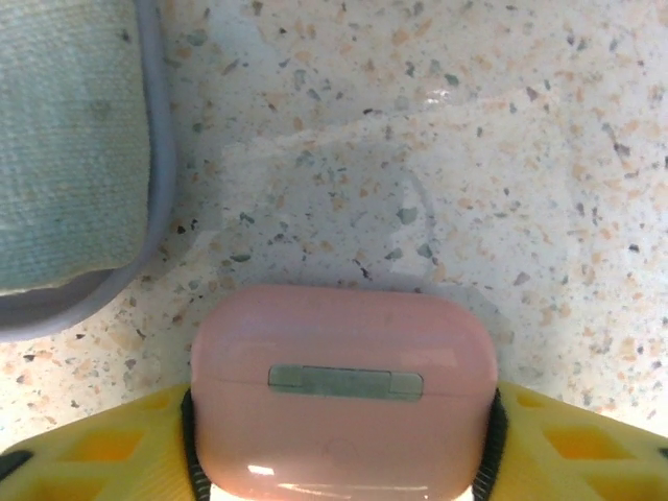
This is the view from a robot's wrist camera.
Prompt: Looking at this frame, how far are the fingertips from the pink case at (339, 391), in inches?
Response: Roughly 0.9 inches.

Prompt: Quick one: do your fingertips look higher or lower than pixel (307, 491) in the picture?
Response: Higher.

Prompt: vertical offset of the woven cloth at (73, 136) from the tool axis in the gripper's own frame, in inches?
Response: Up by 2.4 inches.

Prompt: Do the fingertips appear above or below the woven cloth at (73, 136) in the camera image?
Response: Below.

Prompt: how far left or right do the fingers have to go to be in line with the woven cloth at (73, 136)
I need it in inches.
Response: Left by 1.5 inches.

